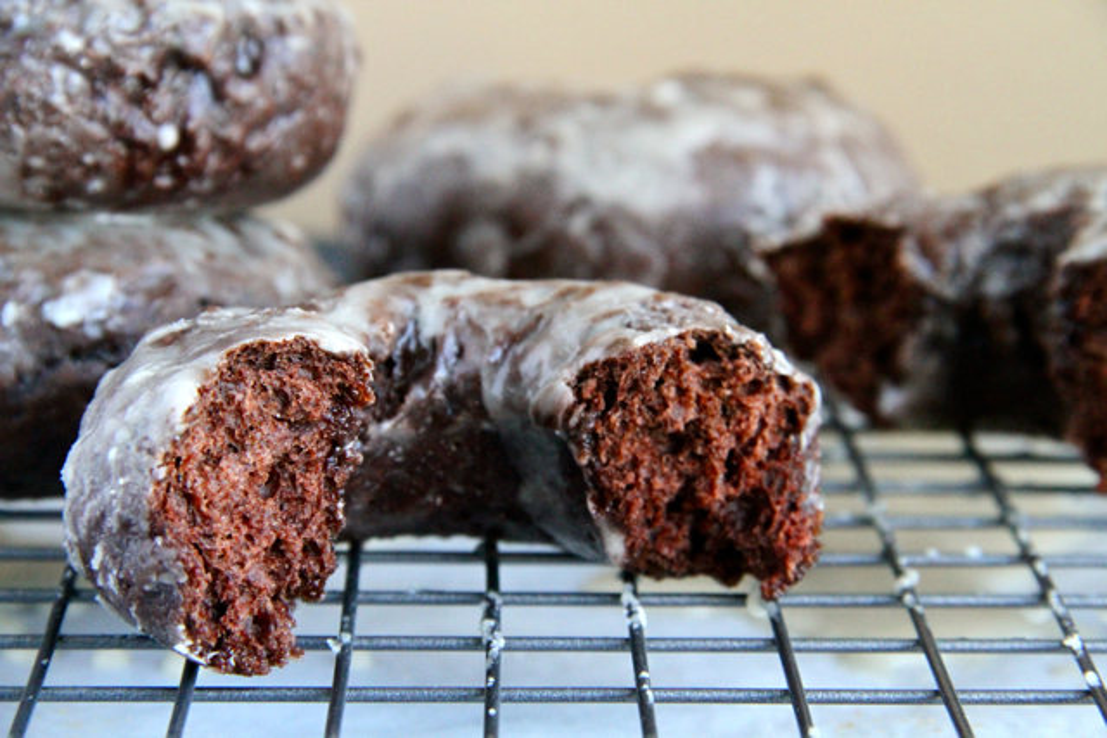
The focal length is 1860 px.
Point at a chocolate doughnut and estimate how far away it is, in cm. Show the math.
Position in the image: (433, 448)
Endpoints: (64, 479), (817, 412)
Apparent size = √((817 - 64)² + (479 - 412)²) = 756 px
Physical size ≈ 7.8 cm
Depth = focal length × physical size / apparent size = 1860 × 7.8 / 756 = 19.2 cm
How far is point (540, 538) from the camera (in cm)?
20.8
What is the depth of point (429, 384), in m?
0.197
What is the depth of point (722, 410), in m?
0.194
